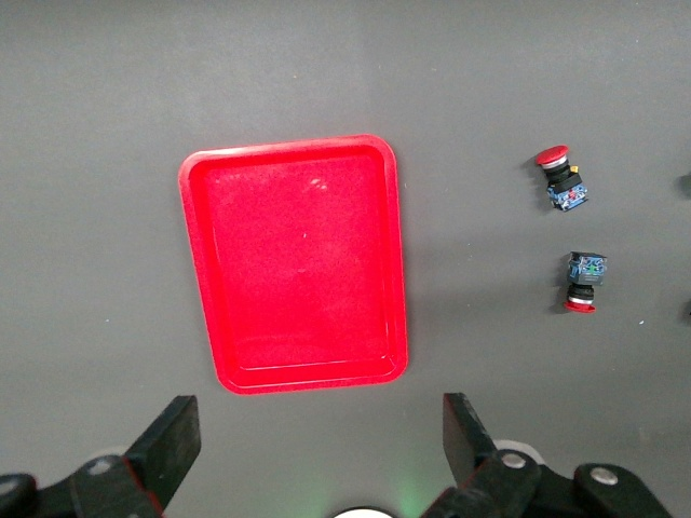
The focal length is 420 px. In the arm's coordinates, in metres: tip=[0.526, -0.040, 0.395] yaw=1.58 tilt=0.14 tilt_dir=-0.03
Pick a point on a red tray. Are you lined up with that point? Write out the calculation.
Red tray: pixel (294, 227)
Where the gripper would land: (342, 241)
Offset right in the image ≈ -0.062 m
Offset up in the image ≈ 0.021 m
Image right, in the arm's axes = (cos(yaw), sin(yaw)) = (cos(1.58), sin(1.58)) = (-0.009, 1.000)
Image up, in the arm's axes = (-sin(yaw), cos(yaw)) = (-1.000, -0.009)
Move = offset right × image right + offset up × image up = -0.062 × (-0.009, 1.000) + 0.021 × (-1.000, -0.009) = (-0.020, -0.062) m
Goal = tip + move = (0.526, -0.040) + (-0.020, -0.062) = (0.506, -0.102) m
Distance to move = √((-0.020)² + (-0.062)²) = 0.065 m
Lined up (within 0.02 m)? 0.065 ≥ 0.02, so no
